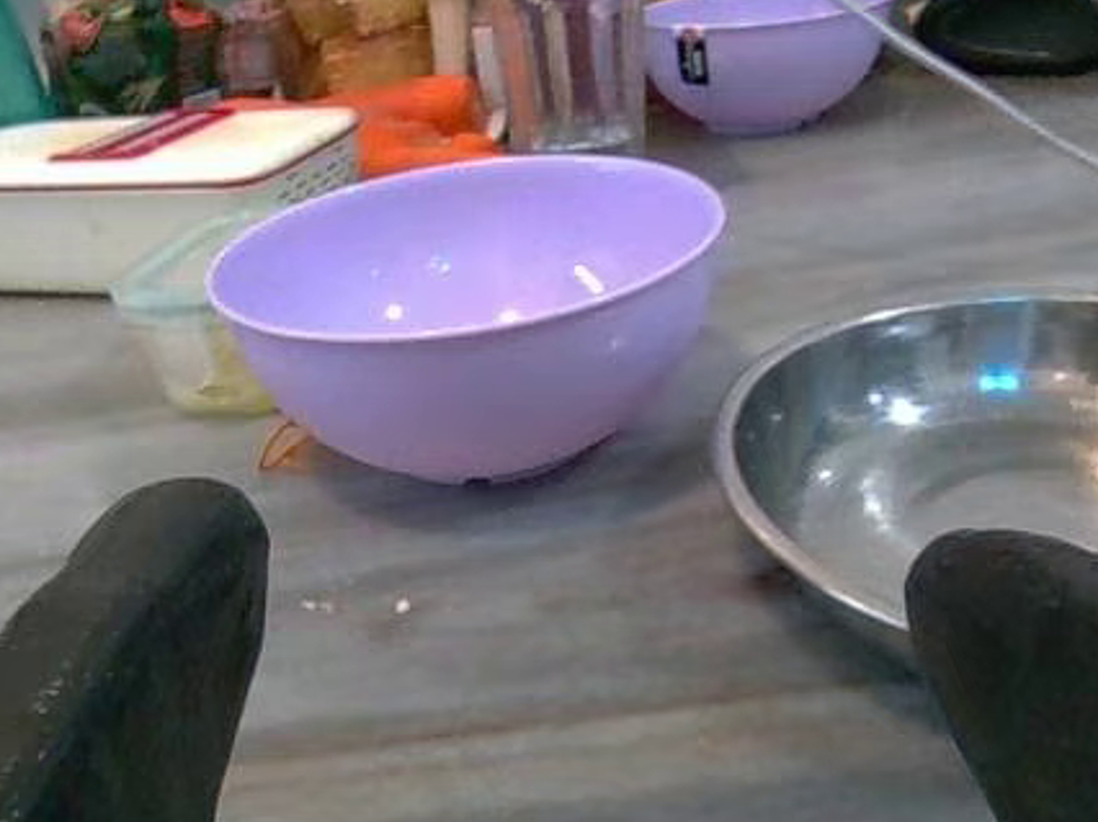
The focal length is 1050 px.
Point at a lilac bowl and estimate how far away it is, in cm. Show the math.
Position in the image: (524, 351)
Edges: (238, 334), (703, 306)
Span in pixels = √((703 - 238)² + (334 - 306)²) = 466 px
Actual span ≈ 11.5 cm
Depth = focal length · actual span / span in pixels = 1050 · 11.5 / 466 = 25.9 cm
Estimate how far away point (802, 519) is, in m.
0.25
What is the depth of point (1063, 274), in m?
0.37
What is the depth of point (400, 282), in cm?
33.6
